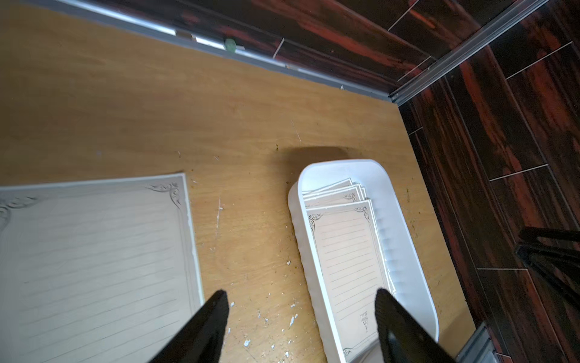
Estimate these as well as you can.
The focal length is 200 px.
I need to move sideways to line up with the paper located at 343,227, and the move is 9.7 cm right.
The side of the gripper that the white storage box located at 365,171 is on is the right.
